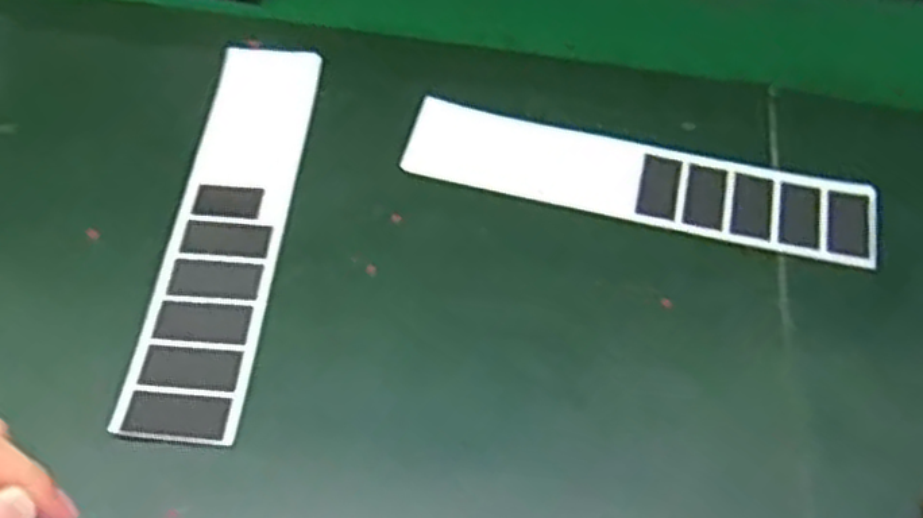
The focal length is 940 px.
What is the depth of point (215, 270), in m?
0.521
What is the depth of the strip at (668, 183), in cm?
55.0
